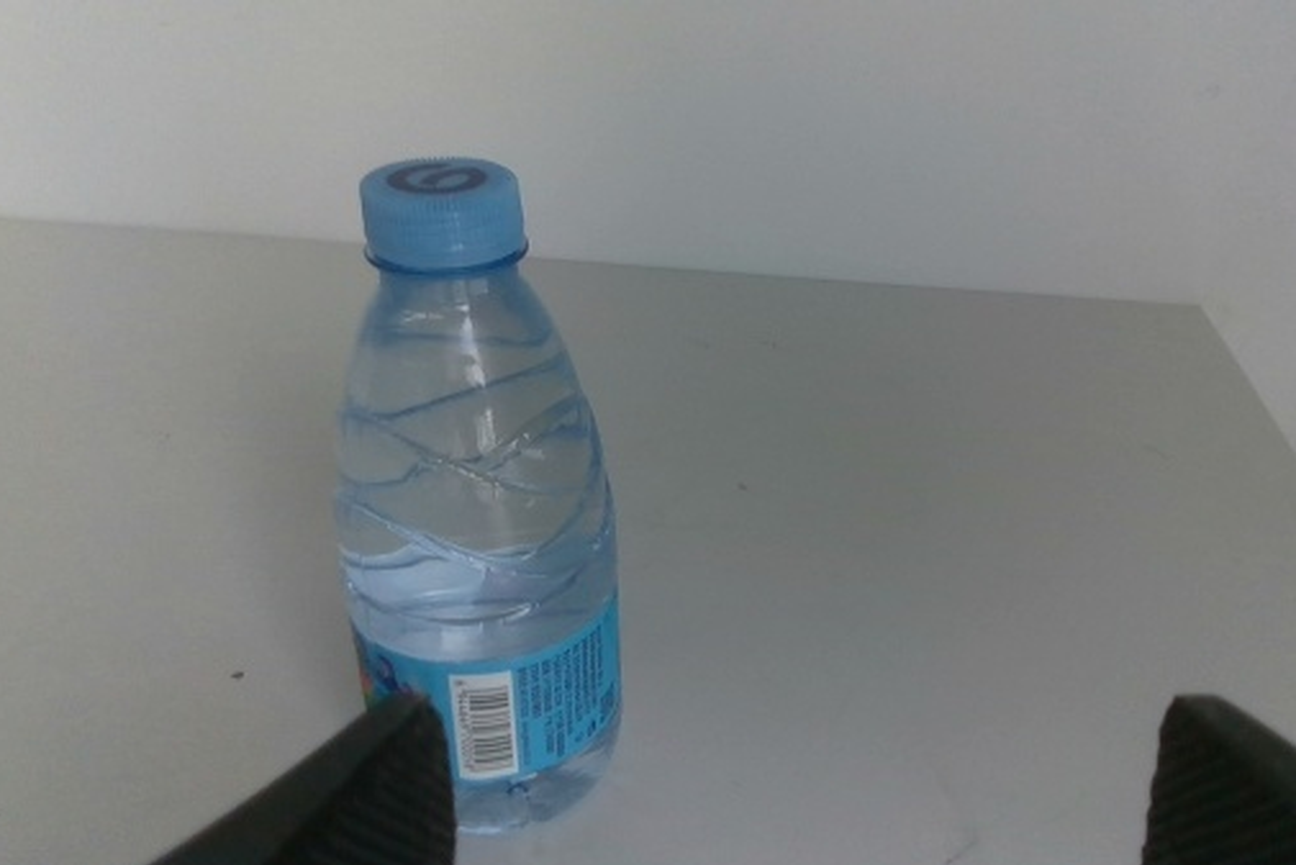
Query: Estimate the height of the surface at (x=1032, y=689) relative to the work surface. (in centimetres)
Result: about 0.0 cm
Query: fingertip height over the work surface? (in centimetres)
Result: about 14.8 cm
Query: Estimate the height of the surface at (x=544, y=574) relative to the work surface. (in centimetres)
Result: about 8.4 cm
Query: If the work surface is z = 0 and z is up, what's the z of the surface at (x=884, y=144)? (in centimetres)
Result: about 8.2 cm
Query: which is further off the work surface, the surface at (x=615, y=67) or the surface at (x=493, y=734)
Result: the surface at (x=615, y=67)
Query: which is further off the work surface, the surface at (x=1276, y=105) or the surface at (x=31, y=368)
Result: the surface at (x=1276, y=105)
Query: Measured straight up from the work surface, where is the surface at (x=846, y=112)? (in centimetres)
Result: about 9.7 cm
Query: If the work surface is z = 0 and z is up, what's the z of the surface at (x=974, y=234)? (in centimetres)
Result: about 3.6 cm
